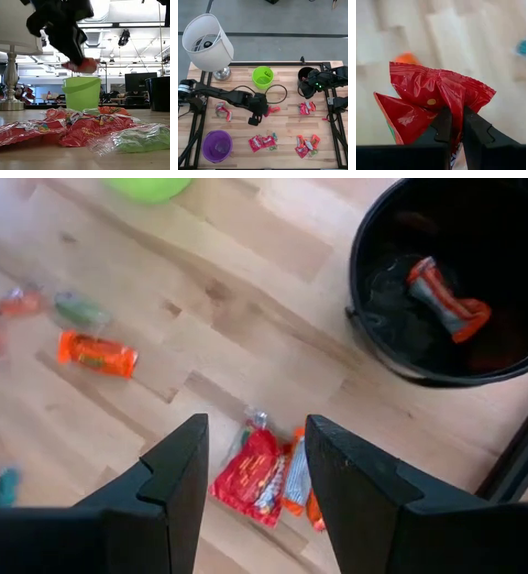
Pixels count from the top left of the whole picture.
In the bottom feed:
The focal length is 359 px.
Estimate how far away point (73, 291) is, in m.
0.382
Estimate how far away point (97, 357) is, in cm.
35.5
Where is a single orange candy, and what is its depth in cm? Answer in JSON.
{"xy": [97, 353], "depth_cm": 35.5}
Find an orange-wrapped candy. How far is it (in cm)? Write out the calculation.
Location: (449, 299)
Edges: (414, 266), (478, 330)
Apparent size = √((478 − 414)² + (330 − 266)²) = 91 px
True size ≈ 7.7 cm
Distance = focal length × true size ÷ apparent size = 359 × 7.7 ÷ 91 = 30.4 cm
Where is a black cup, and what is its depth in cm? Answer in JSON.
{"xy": [459, 277], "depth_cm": 32.4}
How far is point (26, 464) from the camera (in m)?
0.377
